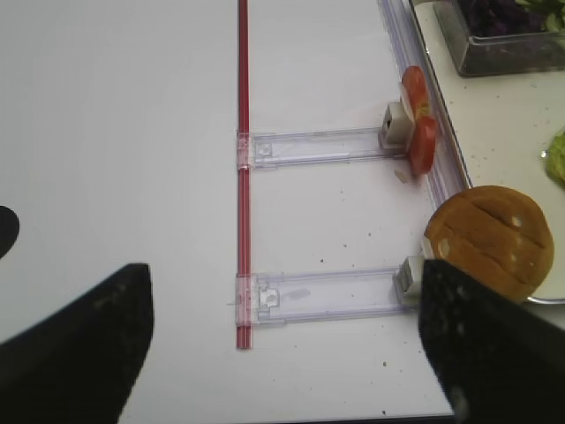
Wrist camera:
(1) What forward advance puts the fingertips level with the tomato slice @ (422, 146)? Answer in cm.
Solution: The approach-axis offset between the TCP and the tomato slice @ (422, 146) is 22.3 centimeters.
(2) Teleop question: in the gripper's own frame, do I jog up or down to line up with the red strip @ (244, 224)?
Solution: For pointing at the red strip @ (244, 224), the required vertical shift in the gripper's own frame is down.
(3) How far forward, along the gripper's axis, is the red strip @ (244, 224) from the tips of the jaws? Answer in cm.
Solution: The along-axis distance from the fingertips to the red strip @ (244, 224) works out to 22.5 centimeters.
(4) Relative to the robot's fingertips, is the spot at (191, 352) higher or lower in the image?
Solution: The spot at (191, 352) is lower in the image.
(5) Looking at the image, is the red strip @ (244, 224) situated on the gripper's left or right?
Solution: Measured against the claw, the red strip @ (244, 224) lies left.
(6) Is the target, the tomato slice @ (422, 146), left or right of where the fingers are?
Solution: In this image, the tomato slice @ (422, 146) sits on the gripper's right.
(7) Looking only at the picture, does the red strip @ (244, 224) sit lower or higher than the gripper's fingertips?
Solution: The red strip @ (244, 224) is higher in the picture.
